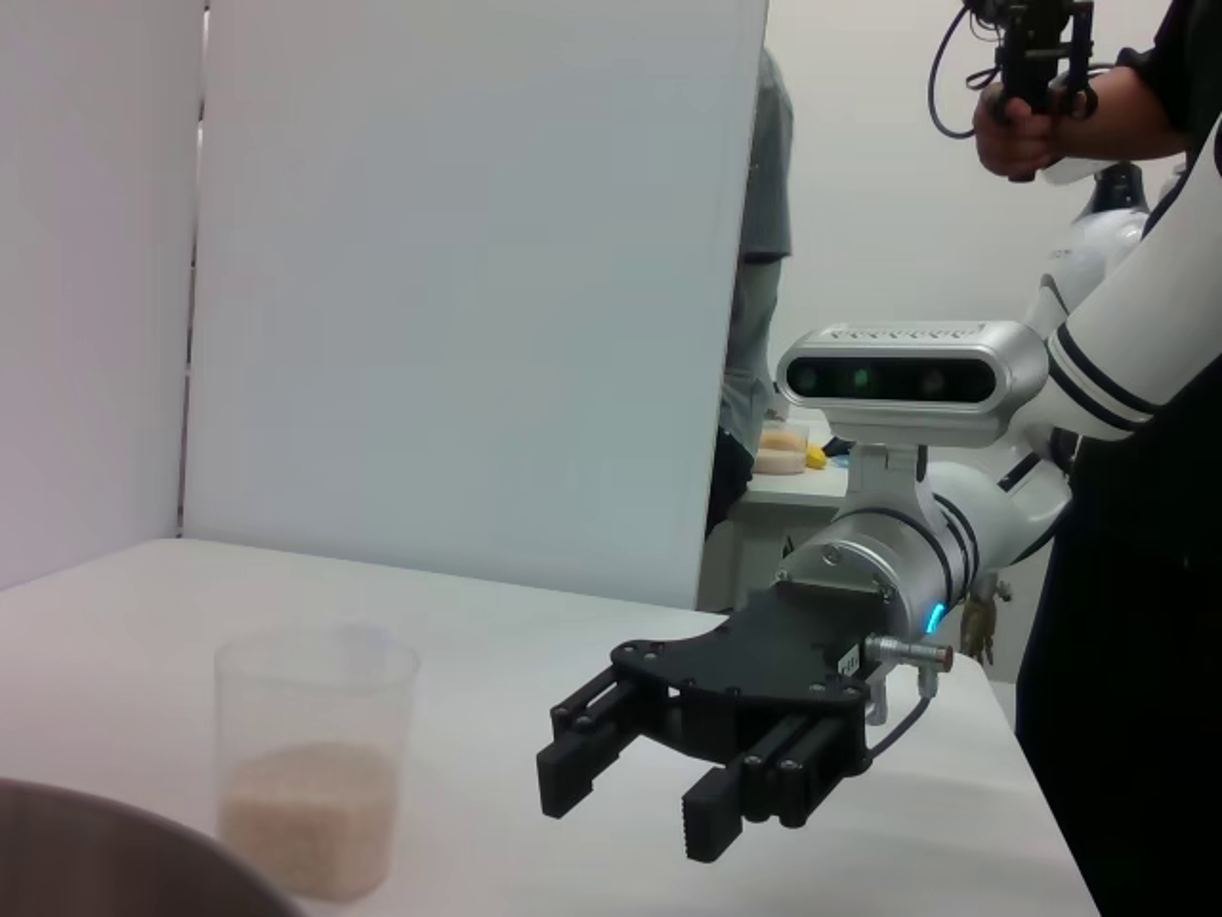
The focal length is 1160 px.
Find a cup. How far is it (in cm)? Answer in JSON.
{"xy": [312, 698], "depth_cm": 36.8}
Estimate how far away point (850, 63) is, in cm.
213.5
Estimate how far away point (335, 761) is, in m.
0.377
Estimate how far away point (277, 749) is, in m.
0.375
